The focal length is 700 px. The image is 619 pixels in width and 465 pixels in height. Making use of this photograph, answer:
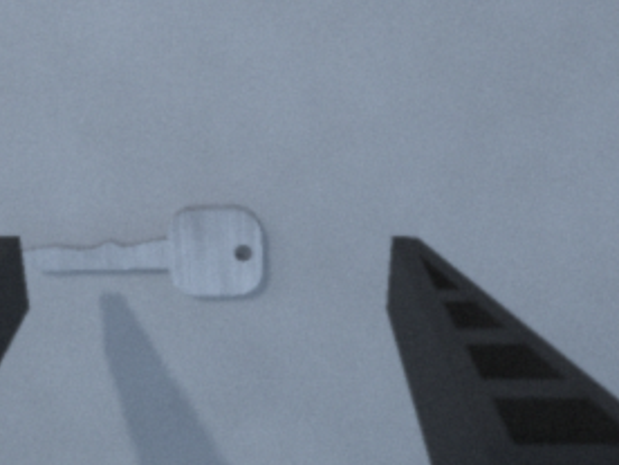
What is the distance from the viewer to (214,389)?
0.169m

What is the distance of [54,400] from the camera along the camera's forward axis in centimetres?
16.8

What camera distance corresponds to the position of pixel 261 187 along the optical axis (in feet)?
0.487

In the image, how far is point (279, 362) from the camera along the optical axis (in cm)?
16.7

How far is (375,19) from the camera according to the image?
0.135m

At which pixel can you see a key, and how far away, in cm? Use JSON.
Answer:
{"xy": [182, 250], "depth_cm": 15.0}

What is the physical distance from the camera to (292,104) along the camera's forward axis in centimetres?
14.1

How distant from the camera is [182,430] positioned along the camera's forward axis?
17.4 centimetres
